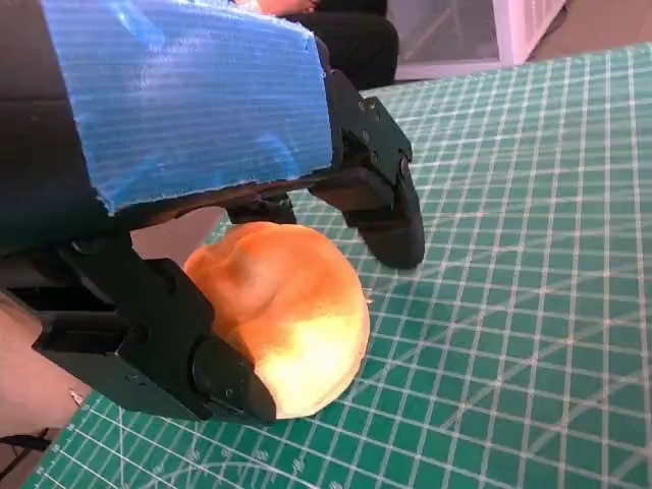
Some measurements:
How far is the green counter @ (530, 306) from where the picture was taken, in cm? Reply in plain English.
Looking through the camera, the green counter @ (530, 306) is about 14.7cm away.

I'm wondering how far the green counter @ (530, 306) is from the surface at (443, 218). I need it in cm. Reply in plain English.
The actual distance between the surface at (443, 218) and the green counter @ (530, 306) is close to 6.2cm.

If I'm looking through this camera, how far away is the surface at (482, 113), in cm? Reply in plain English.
The surface at (482, 113) lies at roughly 24.0cm from the camera.

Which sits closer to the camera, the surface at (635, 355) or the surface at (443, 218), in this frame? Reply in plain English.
From the camera's viewpoint, the closer of the surface at (635, 355) and the surface at (443, 218) is the surface at (635, 355).

